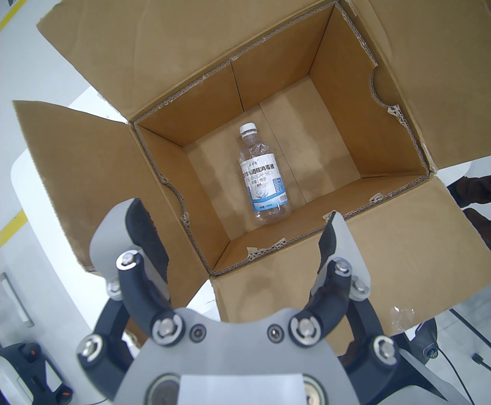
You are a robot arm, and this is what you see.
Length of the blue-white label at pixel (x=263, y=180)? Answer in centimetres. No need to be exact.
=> 9cm, roughly.
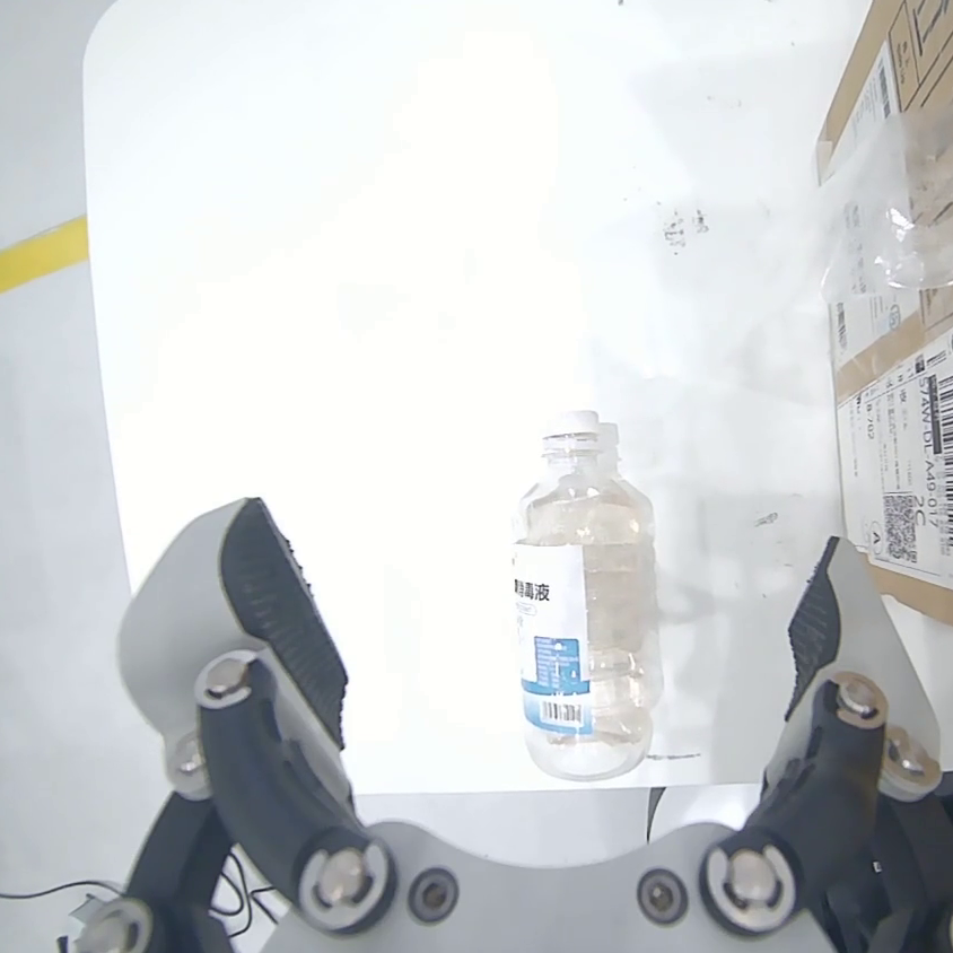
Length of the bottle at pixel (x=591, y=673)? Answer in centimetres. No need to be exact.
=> 18cm, roughly.
